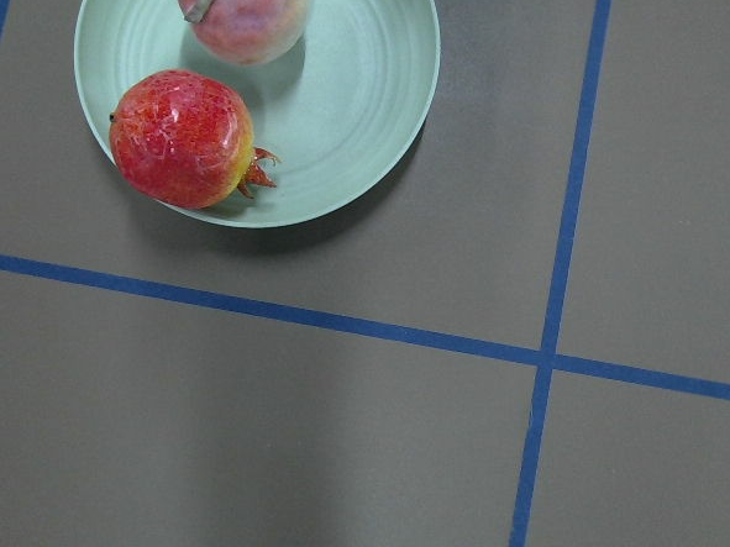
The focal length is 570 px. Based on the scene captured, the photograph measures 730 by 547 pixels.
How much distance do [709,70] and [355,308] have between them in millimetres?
291

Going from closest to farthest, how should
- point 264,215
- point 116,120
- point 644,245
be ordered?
point 116,120 → point 264,215 → point 644,245

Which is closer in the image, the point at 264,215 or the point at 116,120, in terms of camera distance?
the point at 116,120

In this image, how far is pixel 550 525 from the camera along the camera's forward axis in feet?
1.22

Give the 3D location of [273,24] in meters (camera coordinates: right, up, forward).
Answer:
(-0.052, 0.142, 0.322)

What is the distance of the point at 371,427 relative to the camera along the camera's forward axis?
0.38m

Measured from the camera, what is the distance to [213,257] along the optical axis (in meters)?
0.38

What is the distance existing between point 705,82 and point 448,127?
0.585 ft

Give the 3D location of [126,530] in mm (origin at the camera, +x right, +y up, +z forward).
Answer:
(-155, -167, 369)

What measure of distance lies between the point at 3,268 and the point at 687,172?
46.4 cm

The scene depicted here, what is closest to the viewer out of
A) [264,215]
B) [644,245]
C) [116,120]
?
[116,120]

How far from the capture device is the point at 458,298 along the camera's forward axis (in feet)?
1.25

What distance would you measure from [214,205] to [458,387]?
19.7 cm

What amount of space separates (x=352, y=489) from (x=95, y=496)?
0.17m

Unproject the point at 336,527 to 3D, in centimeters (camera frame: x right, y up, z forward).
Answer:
(-1.9, -16.5, 37.1)

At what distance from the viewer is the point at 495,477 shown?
1.227 ft

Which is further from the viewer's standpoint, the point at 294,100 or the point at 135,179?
the point at 294,100

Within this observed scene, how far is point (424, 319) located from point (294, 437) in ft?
0.38

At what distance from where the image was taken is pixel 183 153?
11.92 inches

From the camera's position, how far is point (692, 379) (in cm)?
37.9

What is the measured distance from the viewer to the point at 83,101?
35.2 centimetres

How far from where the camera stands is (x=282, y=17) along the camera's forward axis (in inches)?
12.72

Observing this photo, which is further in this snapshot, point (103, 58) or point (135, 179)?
point (103, 58)
